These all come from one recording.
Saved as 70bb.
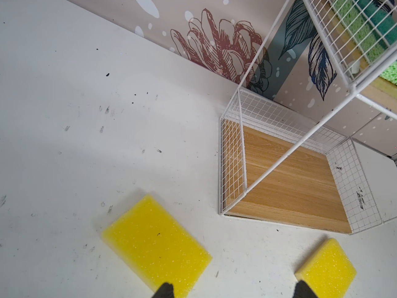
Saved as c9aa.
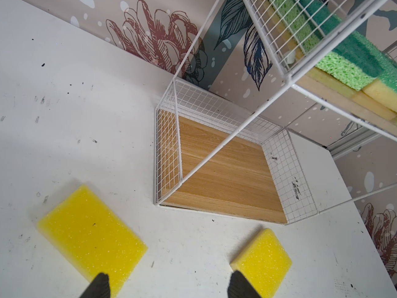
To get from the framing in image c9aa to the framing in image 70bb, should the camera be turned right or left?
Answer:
Left
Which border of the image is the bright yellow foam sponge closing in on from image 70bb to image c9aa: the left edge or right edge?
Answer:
Left edge
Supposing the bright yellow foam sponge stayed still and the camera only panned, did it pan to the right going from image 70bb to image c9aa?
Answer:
Yes
